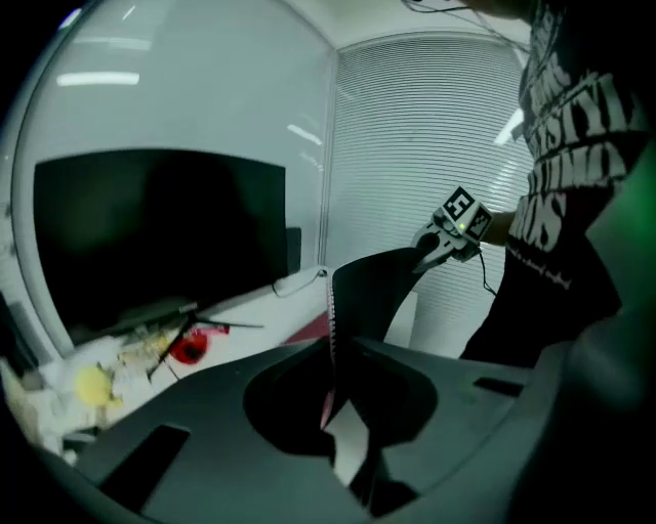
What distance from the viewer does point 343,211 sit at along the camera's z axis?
2.806 feet

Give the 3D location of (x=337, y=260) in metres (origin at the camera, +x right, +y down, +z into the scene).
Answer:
(0.049, -0.006, 0.928)

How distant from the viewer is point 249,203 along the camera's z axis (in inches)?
14.80

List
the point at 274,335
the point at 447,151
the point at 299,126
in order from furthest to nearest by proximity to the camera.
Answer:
the point at 299,126
the point at 447,151
the point at 274,335

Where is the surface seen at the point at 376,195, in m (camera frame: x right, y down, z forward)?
(0.246, -0.345, 0.757)

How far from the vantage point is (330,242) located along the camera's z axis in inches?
36.60

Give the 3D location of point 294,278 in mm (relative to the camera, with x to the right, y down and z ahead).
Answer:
(-174, 87, 757)

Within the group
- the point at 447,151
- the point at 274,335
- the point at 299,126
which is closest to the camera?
the point at 274,335

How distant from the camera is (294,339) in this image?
0.38m

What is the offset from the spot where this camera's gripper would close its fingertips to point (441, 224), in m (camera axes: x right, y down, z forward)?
(0.218, -0.128, 0.160)

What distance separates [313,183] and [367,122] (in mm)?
482

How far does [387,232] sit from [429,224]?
47.4 centimetres

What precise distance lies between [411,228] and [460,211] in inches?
20.61

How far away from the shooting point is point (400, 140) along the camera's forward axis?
0.64 metres

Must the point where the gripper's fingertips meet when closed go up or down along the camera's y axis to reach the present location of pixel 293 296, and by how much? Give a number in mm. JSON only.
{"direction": "down", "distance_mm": 84}

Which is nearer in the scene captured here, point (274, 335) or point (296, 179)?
point (274, 335)

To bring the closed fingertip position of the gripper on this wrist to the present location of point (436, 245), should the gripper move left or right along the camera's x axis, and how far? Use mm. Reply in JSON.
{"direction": "right", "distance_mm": 225}

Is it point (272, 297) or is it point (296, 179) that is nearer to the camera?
point (272, 297)

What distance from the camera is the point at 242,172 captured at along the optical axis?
1.102ft

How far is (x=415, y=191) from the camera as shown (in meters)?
0.67

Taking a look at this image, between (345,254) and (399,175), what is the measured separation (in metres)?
0.52

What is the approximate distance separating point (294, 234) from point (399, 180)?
589mm

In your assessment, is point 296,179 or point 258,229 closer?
point 258,229

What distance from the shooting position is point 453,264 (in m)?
0.63

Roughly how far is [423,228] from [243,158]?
1.554ft

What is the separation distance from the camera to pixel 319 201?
93.1 centimetres

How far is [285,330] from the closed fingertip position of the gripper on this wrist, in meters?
0.36
